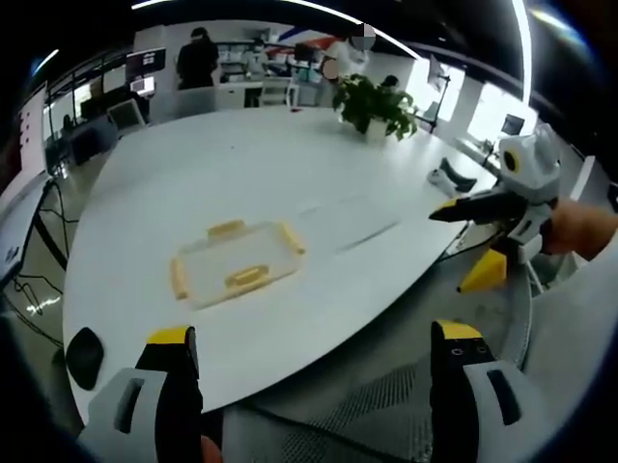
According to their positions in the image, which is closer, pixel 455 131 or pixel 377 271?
pixel 377 271

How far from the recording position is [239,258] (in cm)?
29.1

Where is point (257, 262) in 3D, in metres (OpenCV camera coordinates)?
(-0.084, 0.046, 0.292)

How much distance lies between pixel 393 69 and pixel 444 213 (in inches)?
249.69

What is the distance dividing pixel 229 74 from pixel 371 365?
17.569ft

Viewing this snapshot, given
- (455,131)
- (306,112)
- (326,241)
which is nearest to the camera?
(326,241)

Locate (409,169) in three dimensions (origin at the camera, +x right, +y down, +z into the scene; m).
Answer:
(0.354, -0.232, 0.677)

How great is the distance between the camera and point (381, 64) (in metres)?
4.233

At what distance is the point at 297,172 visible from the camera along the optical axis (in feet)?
1.637

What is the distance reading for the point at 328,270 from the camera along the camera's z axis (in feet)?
1.001

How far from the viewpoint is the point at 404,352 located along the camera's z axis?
207 mm

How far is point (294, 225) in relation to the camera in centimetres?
36.1

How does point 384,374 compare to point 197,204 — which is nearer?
point 384,374

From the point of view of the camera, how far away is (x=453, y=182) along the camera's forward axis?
0.657m

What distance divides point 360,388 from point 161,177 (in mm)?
586

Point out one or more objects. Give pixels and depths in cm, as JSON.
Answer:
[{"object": "container", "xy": [234, 264], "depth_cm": 28.1}]

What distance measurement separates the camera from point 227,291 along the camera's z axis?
249 mm

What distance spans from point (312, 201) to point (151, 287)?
0.340 metres
